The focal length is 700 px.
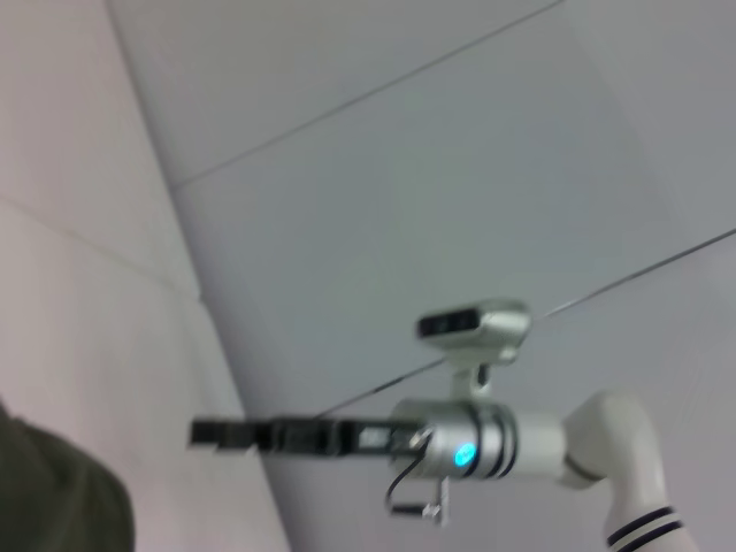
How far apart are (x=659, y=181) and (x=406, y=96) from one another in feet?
1.150

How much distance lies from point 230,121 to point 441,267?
381 millimetres

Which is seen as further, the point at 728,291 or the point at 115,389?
the point at 728,291

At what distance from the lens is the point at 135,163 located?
92.2 cm

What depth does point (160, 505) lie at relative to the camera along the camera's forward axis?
59.3 cm

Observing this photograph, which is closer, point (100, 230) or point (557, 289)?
point (100, 230)

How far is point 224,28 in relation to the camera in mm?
1059

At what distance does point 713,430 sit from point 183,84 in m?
0.854

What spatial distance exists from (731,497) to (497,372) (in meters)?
0.294

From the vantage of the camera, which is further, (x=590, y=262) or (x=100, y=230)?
(x=590, y=262)

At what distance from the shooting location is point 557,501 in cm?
84.0

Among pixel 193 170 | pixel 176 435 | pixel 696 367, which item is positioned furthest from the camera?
pixel 193 170

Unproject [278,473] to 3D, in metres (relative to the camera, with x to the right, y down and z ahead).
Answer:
(-0.105, 0.250, 0.912)

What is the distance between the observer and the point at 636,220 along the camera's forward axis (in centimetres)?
88.5

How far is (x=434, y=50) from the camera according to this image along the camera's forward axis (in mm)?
984

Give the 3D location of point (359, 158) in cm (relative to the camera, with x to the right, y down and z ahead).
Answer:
(-0.1, -17.1, 97.6)

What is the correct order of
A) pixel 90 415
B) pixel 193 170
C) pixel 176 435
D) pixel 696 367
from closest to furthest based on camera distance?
pixel 90 415 → pixel 176 435 → pixel 696 367 → pixel 193 170

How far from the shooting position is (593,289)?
87.9cm

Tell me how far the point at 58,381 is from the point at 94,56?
0.585m

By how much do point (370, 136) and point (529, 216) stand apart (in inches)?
9.68

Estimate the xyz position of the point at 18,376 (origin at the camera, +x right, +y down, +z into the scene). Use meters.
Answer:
(-0.231, 0.065, 0.479)

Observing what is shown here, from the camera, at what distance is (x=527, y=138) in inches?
36.75

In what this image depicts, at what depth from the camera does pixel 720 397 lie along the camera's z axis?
827 millimetres
